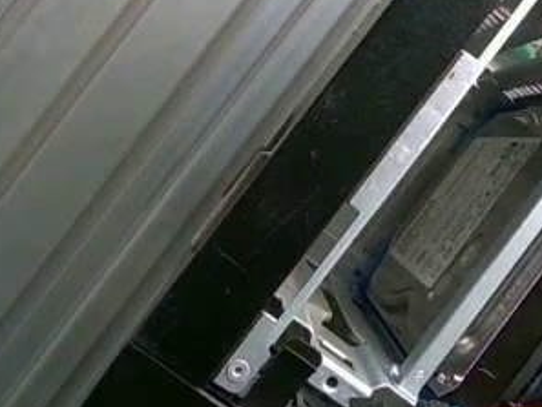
Q1. what depth is pixel (384, 143) at
Measure in cm. A rough figure will do.
A1. about 16 centimeters

Q2. what depth is the disk located at (486, 216) at
Measure in cm. A rough figure will do.
A2. about 23 centimeters

Q3. what depth is pixel (150, 125) at
Measure in cm. A rough figure will do.
A3. about 34 centimeters

Q4. what depth is pixel (104, 152) at
Measure in cm. A rough figure will do.
A4. about 34 centimeters

Q5. what depth is pixel (323, 95) at
Measure in cm. A rough figure will do.
A5. about 16 centimeters

Q6. what depth is pixel (13, 139) at
Measure in cm. A rough figure will do.
A6. about 33 centimeters

Q7. What is the distance between the disk located at (486, 216) and pixel (150, 125), measured point to point? Measure in cm. A rough figure will do.
A7. about 17 centimeters

Q8. Which one is closer up, pixel (541, 320) or pixel (161, 265)?
A8. pixel (541, 320)

